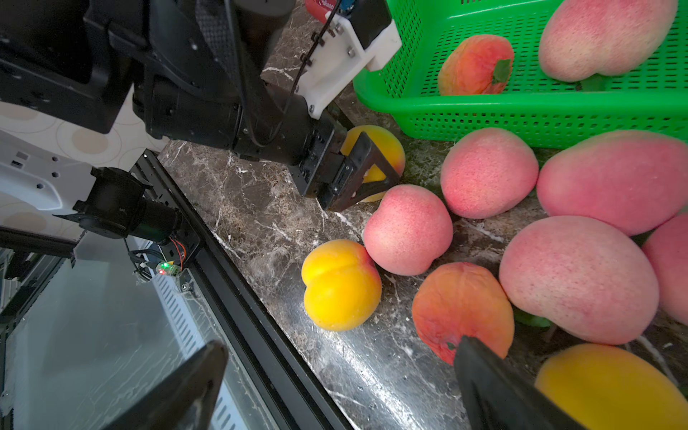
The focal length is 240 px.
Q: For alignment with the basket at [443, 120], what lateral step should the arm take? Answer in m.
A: right 0.100m
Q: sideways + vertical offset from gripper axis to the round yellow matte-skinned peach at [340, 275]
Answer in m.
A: left 0.004m, down 0.055m
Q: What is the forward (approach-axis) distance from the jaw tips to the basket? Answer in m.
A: 0.198m
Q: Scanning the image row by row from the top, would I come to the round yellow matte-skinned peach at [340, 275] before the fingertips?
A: yes
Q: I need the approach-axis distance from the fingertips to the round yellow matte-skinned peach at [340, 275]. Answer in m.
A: 0.107m
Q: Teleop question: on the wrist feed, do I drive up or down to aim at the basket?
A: up
